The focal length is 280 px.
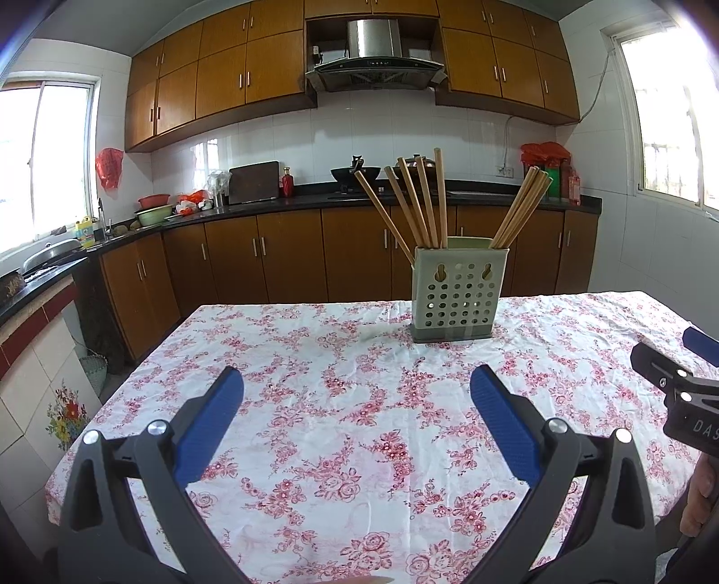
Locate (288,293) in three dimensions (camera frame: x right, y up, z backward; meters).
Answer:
(-0.416, 0.003, -1.631)

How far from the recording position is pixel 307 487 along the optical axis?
0.19 metres

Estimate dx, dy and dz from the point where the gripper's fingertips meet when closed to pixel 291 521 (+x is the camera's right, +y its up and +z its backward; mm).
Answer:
(-51, -143, -26)

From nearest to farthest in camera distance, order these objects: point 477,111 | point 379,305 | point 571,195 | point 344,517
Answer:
point 344,517
point 379,305
point 571,195
point 477,111

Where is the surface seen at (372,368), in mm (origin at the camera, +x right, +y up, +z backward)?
(19, -96, -347)

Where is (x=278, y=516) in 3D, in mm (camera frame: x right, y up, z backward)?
(-63, -177, -159)

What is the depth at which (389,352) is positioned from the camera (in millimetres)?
378

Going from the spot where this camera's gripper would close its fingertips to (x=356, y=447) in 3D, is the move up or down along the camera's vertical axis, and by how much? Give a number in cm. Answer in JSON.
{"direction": "down", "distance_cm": 11.0}

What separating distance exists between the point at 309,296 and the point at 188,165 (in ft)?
5.28

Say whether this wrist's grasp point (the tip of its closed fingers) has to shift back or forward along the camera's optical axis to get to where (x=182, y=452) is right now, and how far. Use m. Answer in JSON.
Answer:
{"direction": "back", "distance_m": 0.071}

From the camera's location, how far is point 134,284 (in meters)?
1.25

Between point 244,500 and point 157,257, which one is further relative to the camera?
point 157,257

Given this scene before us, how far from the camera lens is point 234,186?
6.093 ft

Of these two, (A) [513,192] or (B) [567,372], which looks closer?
(B) [567,372]

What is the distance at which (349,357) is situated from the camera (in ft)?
1.21

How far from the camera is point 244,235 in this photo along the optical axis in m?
1.50

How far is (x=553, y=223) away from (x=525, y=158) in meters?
0.65

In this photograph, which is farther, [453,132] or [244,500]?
[453,132]

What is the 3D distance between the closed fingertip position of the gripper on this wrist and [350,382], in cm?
20.5

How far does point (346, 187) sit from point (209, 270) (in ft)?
3.36

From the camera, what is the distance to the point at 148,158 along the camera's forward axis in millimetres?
1757

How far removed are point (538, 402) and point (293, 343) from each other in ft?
1.13

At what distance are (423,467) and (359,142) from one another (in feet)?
6.62

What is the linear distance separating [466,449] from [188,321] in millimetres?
518

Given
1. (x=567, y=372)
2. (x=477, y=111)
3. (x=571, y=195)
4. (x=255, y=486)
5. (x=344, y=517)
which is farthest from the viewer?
(x=477, y=111)

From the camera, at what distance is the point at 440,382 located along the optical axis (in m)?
0.31

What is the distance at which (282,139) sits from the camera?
1.79 m
